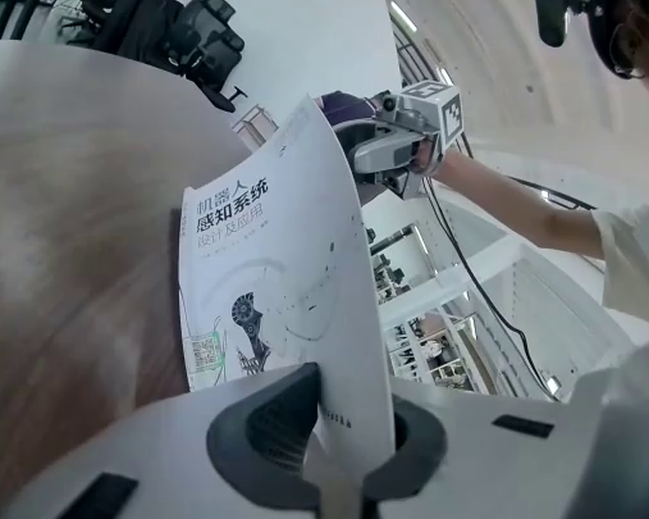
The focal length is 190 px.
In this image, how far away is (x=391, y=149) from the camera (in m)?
0.184

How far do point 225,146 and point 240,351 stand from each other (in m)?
0.472

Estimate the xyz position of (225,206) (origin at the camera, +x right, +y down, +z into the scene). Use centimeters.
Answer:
(-9.5, -5.2, 17.2)

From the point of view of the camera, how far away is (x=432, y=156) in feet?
0.683

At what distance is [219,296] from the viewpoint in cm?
15.4

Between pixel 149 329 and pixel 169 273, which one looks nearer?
pixel 149 329

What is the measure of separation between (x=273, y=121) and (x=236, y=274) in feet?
7.943

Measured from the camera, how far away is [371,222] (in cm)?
530.6

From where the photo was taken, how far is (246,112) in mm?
1818

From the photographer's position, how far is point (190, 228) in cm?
18.2

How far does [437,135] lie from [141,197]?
337 millimetres

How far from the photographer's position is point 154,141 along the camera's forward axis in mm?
203

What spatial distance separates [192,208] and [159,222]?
40 millimetres

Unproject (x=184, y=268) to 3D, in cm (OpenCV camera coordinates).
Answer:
(-14.0, 0.8, 16.7)

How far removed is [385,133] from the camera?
0.196 meters

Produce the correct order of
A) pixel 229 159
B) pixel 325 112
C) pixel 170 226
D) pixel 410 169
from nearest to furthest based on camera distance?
pixel 170 226 < pixel 410 169 < pixel 229 159 < pixel 325 112

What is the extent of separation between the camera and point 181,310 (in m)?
0.146

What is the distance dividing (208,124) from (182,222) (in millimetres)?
367

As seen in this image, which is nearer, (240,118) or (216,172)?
(216,172)

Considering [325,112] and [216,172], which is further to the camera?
[325,112]

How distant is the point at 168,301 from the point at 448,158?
0.390 metres

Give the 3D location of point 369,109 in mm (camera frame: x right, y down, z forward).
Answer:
(293, -963, 1069)

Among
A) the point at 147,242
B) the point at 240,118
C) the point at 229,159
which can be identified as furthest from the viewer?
the point at 240,118
